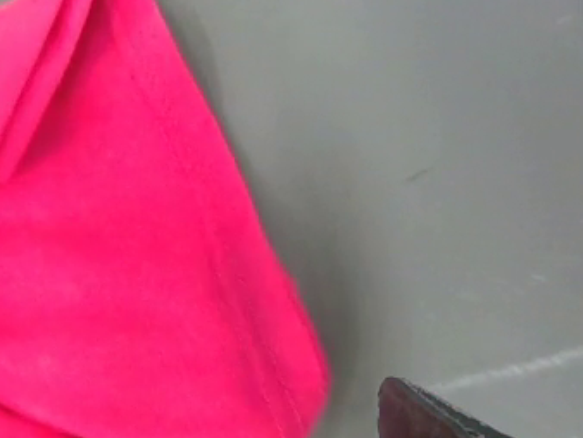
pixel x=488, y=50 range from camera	221 millimeters.
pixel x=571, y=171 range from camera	216 millimeters.
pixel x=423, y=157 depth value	220 millimeters.
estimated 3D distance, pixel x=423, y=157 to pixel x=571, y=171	43 millimeters.
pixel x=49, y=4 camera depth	215 millimeters.
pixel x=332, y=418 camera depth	215 millimeters.
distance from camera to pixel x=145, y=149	222 millimeters.
